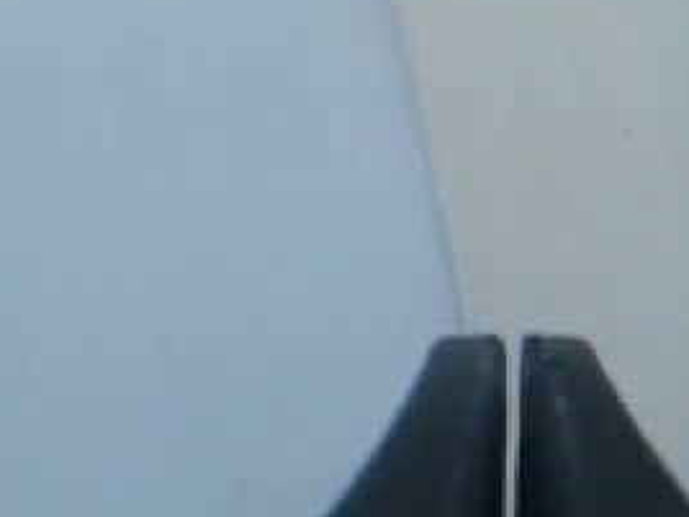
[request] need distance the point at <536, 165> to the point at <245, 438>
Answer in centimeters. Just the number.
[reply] 17.6
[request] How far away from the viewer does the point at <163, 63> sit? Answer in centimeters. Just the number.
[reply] 57.7
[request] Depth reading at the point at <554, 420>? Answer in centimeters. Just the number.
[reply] 9.9
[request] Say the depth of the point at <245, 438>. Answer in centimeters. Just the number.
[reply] 58.6
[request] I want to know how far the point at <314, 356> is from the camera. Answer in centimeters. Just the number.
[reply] 60.4
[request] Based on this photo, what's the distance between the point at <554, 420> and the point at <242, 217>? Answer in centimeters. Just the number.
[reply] 49.7
